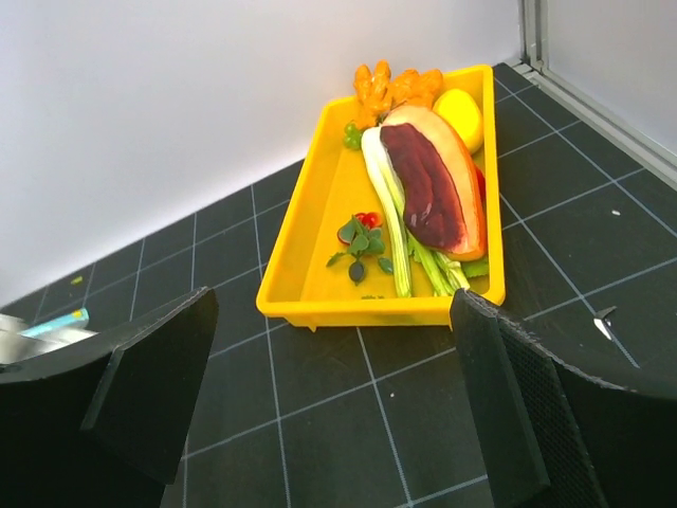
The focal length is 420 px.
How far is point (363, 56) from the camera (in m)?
0.610
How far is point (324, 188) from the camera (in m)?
0.580
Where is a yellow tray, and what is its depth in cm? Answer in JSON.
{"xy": [307, 288], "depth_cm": 49.9}
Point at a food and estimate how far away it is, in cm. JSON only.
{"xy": [431, 161], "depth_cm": 45.0}
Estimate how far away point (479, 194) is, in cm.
43.4
